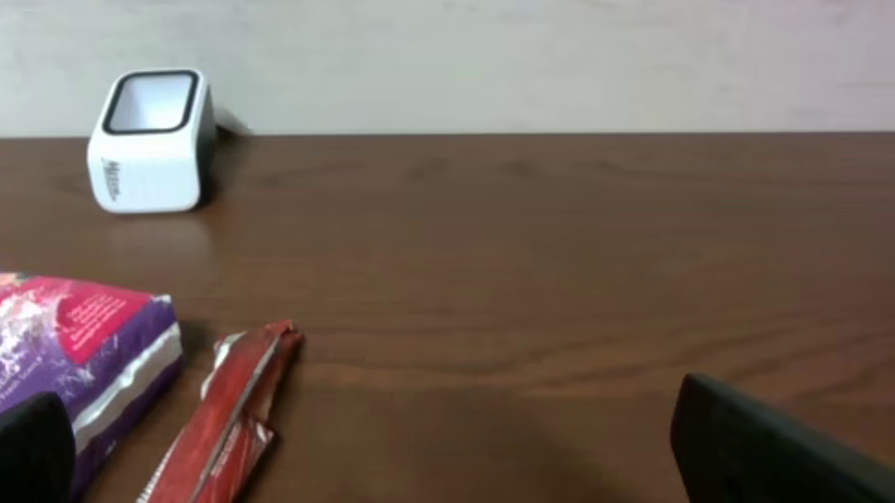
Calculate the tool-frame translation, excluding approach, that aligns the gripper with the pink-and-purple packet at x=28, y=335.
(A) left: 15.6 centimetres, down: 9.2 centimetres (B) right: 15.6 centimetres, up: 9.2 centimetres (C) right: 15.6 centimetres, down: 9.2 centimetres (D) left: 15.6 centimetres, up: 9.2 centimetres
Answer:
(A)
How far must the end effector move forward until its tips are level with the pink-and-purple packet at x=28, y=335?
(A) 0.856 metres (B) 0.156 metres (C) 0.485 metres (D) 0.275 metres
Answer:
(B)
